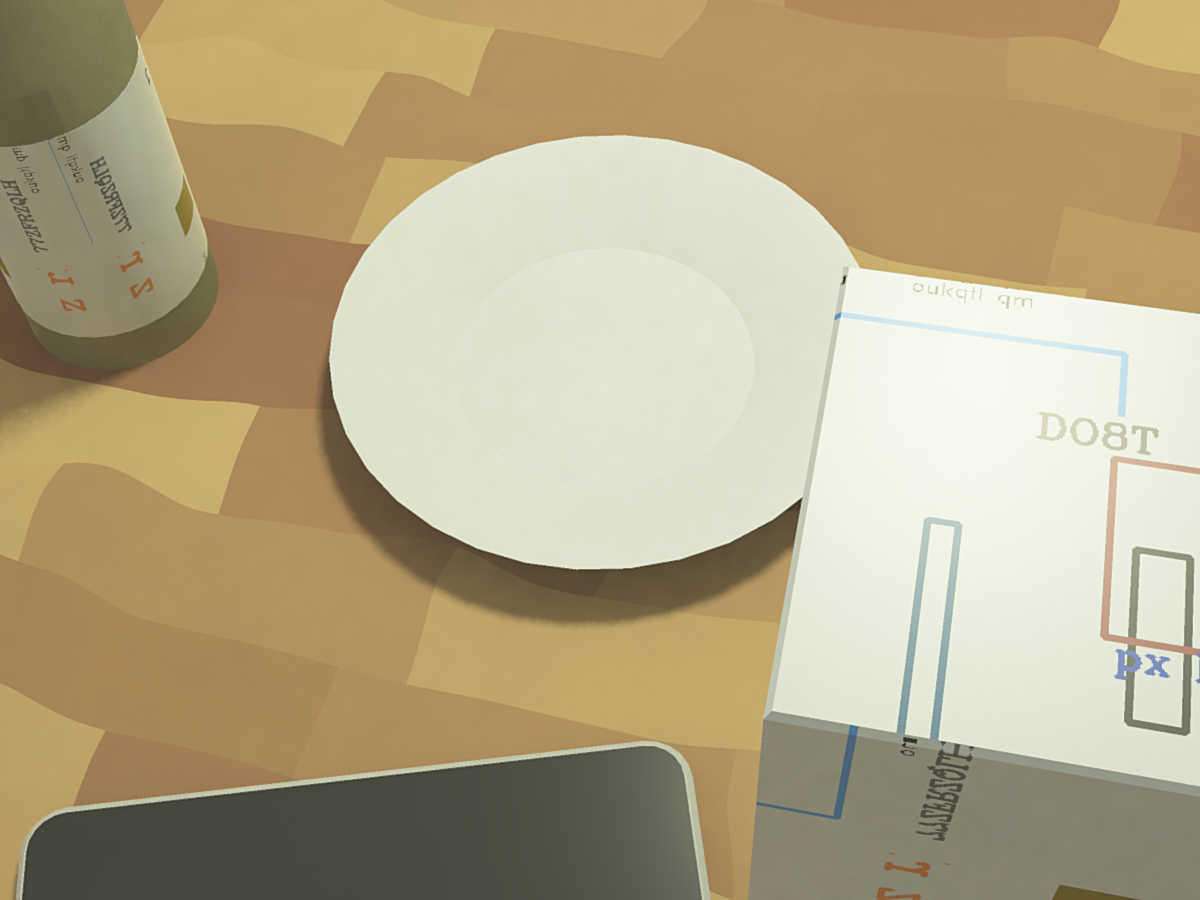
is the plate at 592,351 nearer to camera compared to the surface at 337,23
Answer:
Yes.
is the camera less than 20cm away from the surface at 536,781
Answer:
No.
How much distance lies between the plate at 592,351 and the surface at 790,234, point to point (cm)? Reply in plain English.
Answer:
roughly 6.6cm
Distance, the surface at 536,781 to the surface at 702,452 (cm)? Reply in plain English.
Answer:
The distance is about 10.4cm.
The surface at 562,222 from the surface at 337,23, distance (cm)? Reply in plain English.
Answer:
They're about 12.5cm apart.
